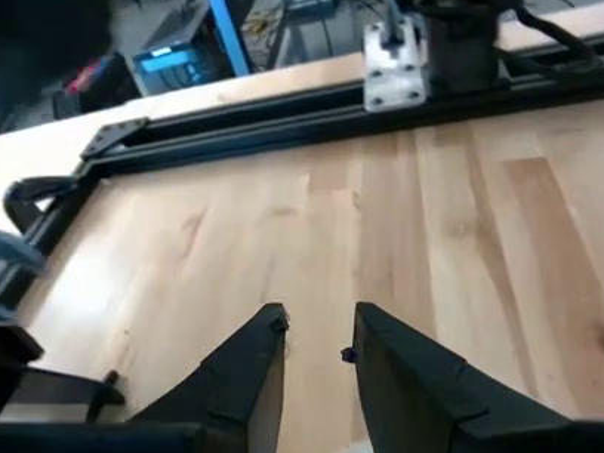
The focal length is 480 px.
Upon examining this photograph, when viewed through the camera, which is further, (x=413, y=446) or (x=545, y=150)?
(x=545, y=150)

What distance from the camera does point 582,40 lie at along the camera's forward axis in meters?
0.401

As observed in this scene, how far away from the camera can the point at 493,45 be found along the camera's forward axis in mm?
380

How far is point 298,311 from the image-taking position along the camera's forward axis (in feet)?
0.980

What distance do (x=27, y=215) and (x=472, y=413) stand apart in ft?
1.558

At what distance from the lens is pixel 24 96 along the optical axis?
0.128m

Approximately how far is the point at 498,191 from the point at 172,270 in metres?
0.240

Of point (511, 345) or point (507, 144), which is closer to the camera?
point (511, 345)

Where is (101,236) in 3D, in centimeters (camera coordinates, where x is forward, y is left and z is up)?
(41.6, 17.8, -0.9)

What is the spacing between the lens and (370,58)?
488 millimetres

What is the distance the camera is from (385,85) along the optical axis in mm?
436

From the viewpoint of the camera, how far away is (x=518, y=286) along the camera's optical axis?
0.274 m

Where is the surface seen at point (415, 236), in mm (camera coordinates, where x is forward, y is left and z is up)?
(323, -75, -7)

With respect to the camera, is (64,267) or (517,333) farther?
(64,267)

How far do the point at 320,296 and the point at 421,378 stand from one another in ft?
0.773

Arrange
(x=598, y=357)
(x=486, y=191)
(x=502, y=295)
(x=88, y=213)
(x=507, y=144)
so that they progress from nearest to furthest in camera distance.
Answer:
(x=598, y=357)
(x=502, y=295)
(x=486, y=191)
(x=507, y=144)
(x=88, y=213)

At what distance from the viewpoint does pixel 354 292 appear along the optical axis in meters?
0.300

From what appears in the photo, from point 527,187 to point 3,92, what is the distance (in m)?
0.311

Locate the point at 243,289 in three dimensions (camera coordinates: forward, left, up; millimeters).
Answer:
(325, 40, -43)

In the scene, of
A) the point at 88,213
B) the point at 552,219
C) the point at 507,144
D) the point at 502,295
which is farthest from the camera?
the point at 88,213

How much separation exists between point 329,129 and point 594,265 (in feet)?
0.773

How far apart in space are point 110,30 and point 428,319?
0.706 ft

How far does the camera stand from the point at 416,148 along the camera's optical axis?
0.396 metres
